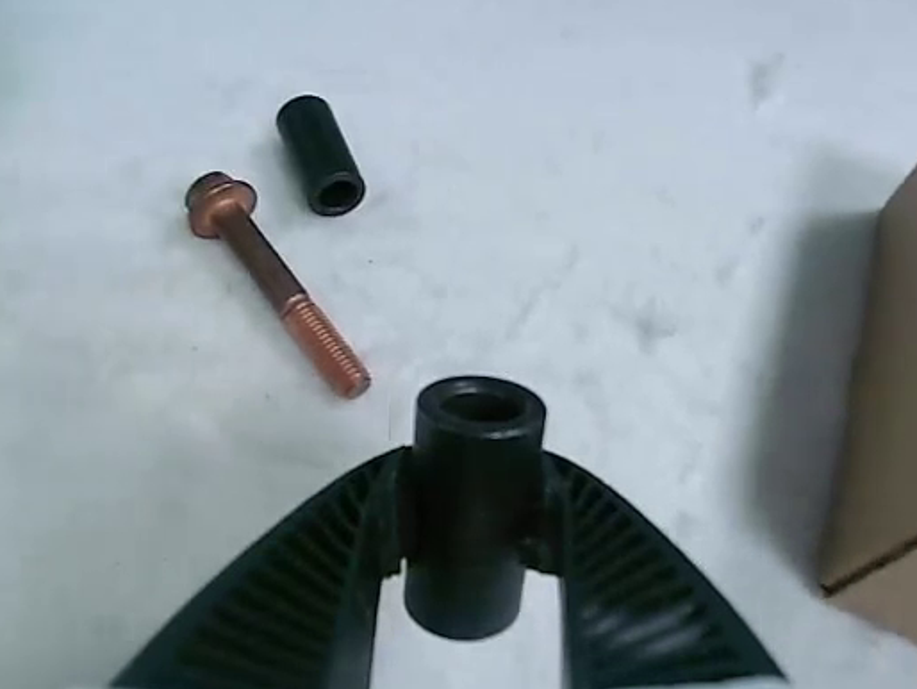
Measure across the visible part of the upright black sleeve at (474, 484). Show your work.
True size ~ 4.1 cm
Edges: (466, 378), (487, 636)
Size in the image = sqrt((487 - 466)**2 + (636 - 378)**2) = 259 px
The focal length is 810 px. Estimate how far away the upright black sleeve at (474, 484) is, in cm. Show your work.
Distance = focal length * true size / size in the image = 810 * 4.1 / 259 = 12.8 cm
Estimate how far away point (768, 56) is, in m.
0.31
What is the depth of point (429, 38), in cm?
29.0
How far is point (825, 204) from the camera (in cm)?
26.8
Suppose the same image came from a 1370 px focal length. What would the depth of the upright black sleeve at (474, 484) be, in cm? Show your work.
Distance = focal length * true size / size in the image = 1370 * 4.1 / 259 = 21.7 cm
